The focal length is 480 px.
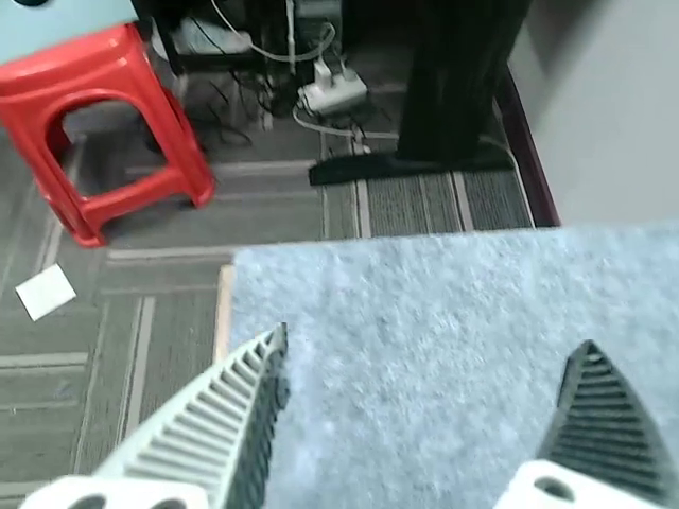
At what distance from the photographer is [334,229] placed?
105.2cm

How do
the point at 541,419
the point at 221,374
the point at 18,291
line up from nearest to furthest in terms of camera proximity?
the point at 221,374, the point at 541,419, the point at 18,291

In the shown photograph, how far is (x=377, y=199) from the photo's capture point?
1.08 metres

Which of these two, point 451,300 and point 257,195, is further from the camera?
point 257,195

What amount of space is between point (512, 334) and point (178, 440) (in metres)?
0.15

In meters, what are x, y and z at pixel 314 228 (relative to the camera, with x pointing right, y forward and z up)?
(-0.035, 1.049, 0.049)

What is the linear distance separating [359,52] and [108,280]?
79.3cm

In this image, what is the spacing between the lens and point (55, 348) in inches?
38.13

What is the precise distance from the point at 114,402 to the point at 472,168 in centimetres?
90.3

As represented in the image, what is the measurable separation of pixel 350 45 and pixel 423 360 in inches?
45.22

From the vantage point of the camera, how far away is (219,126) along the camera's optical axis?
3.725ft

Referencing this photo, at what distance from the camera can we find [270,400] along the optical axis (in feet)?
0.36

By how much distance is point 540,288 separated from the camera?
0.678 feet

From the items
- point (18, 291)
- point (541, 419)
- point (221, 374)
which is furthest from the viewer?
point (18, 291)

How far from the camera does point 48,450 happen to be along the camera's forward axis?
0.93 metres

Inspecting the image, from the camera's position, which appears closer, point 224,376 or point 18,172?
point 224,376

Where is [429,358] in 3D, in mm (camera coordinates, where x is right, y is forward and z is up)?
(40, 198, -44)

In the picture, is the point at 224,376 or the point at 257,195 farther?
the point at 257,195

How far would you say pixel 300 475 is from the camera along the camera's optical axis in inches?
7.22

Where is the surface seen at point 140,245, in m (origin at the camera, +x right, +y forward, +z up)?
(-0.400, 1.020, 0.012)

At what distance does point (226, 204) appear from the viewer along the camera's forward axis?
105.5 centimetres

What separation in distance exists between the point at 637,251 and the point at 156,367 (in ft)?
3.02

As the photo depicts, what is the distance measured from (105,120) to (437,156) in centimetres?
77.5
